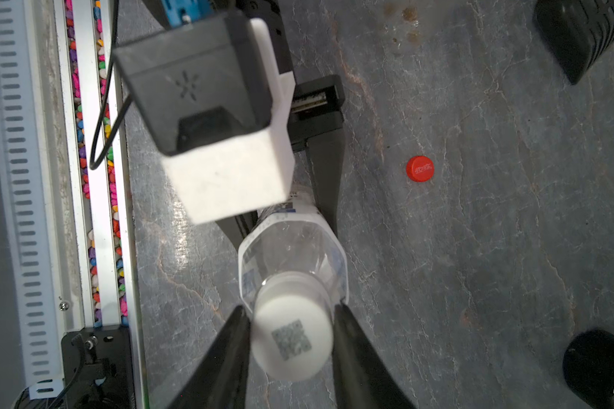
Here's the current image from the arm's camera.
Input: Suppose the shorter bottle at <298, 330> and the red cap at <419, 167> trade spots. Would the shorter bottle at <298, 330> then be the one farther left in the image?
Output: no
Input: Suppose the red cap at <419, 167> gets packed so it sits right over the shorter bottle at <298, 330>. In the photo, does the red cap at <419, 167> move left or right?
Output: left
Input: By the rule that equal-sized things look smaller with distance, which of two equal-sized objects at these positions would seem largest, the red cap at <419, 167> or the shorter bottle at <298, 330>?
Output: the shorter bottle
